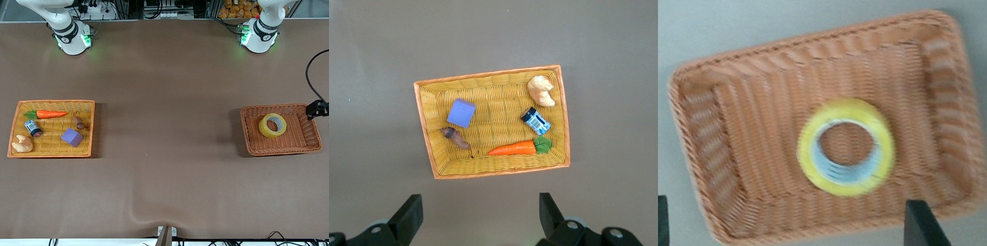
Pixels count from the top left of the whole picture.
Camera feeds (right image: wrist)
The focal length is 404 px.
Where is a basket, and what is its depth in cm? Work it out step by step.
Location: (702, 137)
Endpoints: (689, 164), (977, 104)
Size in pixels = √((977 - 689)² + (164 - 104)²) = 294 px
Actual size ≈ 34.7 cm
Distance from the camera = focal length × actual size / size in pixels = 404 × 34.7 / 294 = 47.7 cm
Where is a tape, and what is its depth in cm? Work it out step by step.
Location: (811, 164)
Endpoints: (826, 103), (865, 193)
Size in pixels = √((865 - 826)² + (193 - 103)²) = 98 px
Actual size ≈ 11.7 cm
Distance from the camera = focal length × actual size / size in pixels = 404 × 11.7 / 98 = 48.2 cm
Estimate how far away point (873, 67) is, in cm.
51.2
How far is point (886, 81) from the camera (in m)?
0.514
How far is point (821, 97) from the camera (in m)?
0.526
